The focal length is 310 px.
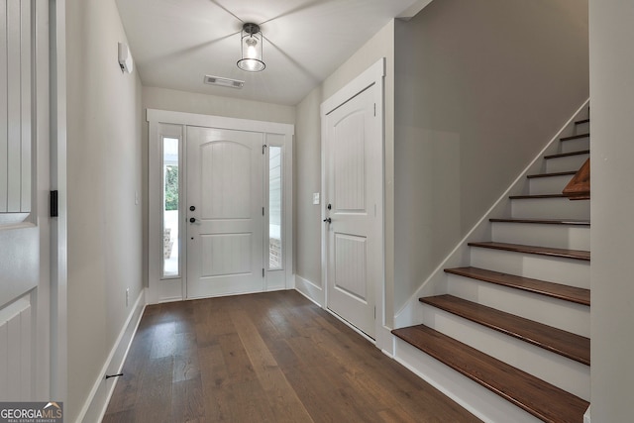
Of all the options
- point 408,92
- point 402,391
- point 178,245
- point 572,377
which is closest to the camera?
point 572,377

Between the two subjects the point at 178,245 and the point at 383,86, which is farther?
the point at 178,245

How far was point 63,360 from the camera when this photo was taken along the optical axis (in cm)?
107

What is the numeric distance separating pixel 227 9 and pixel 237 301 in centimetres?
281

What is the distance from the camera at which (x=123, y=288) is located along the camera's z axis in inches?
88.1

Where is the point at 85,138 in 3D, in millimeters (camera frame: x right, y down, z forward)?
(-1077, -341, 1430)

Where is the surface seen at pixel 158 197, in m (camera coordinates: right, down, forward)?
(-1.76, -0.15, 3.41)

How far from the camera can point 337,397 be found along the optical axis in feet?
5.67

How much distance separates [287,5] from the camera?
2098 mm

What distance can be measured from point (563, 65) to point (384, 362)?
313 centimetres

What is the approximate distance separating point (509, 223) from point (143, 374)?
2.87 metres

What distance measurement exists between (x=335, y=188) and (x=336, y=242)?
0.53m

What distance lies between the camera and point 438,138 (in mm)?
2355

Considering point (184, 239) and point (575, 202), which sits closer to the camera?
point (575, 202)

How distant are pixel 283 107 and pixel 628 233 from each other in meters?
3.67

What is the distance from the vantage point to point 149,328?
272 cm

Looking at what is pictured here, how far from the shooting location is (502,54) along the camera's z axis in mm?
2596

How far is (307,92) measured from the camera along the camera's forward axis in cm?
365

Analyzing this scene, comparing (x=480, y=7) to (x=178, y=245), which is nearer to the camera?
(x=480, y=7)

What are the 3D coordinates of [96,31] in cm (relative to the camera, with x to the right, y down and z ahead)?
(-117, -96, 163)

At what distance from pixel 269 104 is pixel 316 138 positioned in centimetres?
94

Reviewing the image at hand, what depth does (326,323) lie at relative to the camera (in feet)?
9.36

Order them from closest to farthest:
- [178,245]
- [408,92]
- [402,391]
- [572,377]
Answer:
1. [572,377]
2. [402,391]
3. [408,92]
4. [178,245]
